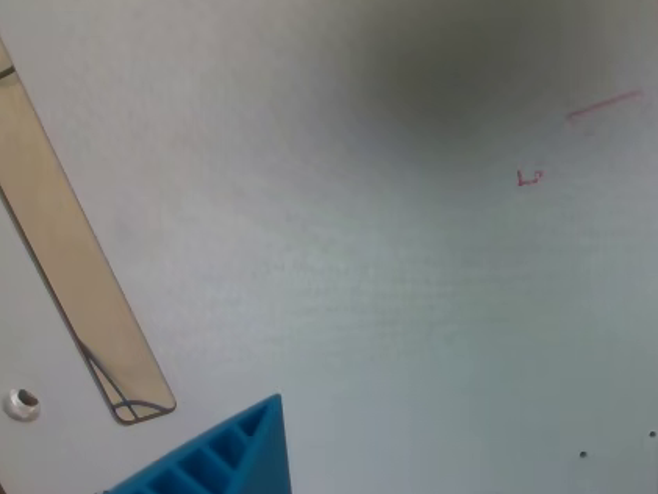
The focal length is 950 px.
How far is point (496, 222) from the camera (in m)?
0.433
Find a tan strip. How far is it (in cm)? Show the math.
Pixel: (69, 227)
Edge pixels: (11, 212), (69, 184)
Size in pixels = sqrt((69 - 11)^2 + (212 - 184)^2) = 64 px
Real size ≈ 3.0 cm
Depth = focal length * real size / size in pixels = 950 * 3.0 / 64 = 44.5 cm
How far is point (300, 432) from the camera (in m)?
0.475
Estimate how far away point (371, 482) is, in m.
0.488
